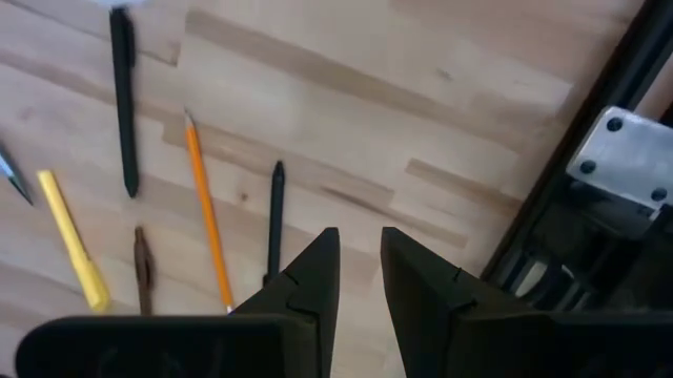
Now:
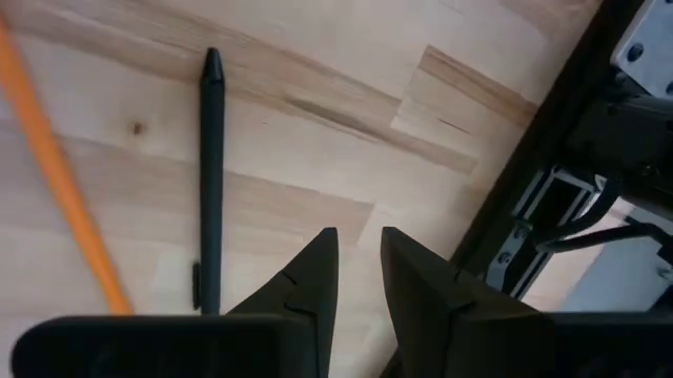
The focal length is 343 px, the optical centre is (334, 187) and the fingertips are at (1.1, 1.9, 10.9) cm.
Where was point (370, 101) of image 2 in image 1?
[374, 191]
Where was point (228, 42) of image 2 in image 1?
[289, 158]
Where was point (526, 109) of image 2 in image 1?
[508, 202]
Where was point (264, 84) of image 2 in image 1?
[309, 179]
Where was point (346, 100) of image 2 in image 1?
[359, 189]
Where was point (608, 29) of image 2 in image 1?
[567, 149]
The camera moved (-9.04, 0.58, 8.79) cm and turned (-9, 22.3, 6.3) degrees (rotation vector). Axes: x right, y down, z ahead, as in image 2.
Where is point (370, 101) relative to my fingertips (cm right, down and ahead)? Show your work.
Same point in image 1: (374, 191)
Lens distortion: small
Without the rotation = (374, 191) rotated by (9, -22.3, -6.3) degrees = (235, 138)
Shift in x = 235 - 370 = -135 px
Pixels from centre = 235 - 334 = -99 px
Depth = (focal length · move right - pixels from centre · move ahead) / shift = (343 · (-9.04) - (-99) · 8.79) / (-135) = (-3100.72 - (-870.21)) / (-135) = -2230.51 / (-135) = 16.5 cm
Right of the camera = (x - centre x) · depth / focal length = (370 - 334) · 16.5 / 343 = 1.7 cm
Down from the camera = (y - centre y) · depth / focal length = (101 - 187) · 16.5 / 343 = -4.1 cm
Offset = (right, down, depth) - fingertips = (1.7, -4.1, 16.5) - (1.1, 1.9, 10.9) = (0.6, -6.0, 5.6) cm
If I closed now, would that point be between the fingertips? no
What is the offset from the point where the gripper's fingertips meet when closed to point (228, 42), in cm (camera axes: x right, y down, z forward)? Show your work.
Same point in image 1: (289, 158)
Lens distortion: small
Without the rotation = (289, 158) rotated by (9, -22.3, -6.3) degrees = (127, 108)
Shift in x = 127 - 228 = -101 px
Pixels from centre = 127 - 334 = -207 px
Depth = (focal length · move right - pixels from centre · move ahead) / shift = (343 · (-9.04) - (-207) · 8.79) / (-101) = (-3100.72 - (-1819.53)) / (-101) = -1281.19 / (-101) = 12.7 cm
Right of the camera = (x - centre x) · depth / focal length = (228 - 334) · 12.7 / 343 = -3.9 cm
Down from the camera = (y - centre y) · depth / focal length = (42 - 187) · 12.7 / 343 = -5.4 cm
Offset = (right, down, depth) - fingertips = (-3.9, -5.4, 12.7) - (1.1, 1.9, 10.9) = (-5.0, -7.3, 1.8) cm
If I closed now, would that point be between the fingertips? no
